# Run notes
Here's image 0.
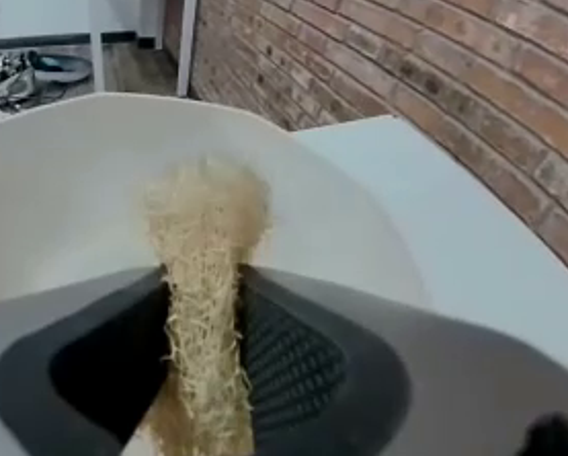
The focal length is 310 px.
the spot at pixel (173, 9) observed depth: 1662mm
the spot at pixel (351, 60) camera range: 691mm
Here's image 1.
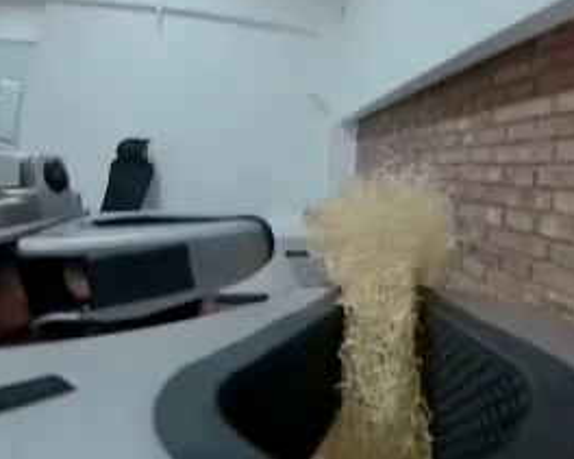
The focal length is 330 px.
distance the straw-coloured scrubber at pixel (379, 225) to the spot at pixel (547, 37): 877mm
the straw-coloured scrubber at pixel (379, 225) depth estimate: 99mm
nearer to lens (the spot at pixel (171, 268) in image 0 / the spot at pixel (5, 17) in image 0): The spot at pixel (171, 268) in image 0
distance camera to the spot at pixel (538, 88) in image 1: 615mm
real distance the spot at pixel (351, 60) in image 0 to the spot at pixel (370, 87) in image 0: 86mm
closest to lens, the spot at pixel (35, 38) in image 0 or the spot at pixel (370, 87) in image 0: The spot at pixel (370, 87) in image 0
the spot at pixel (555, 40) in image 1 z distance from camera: 523mm
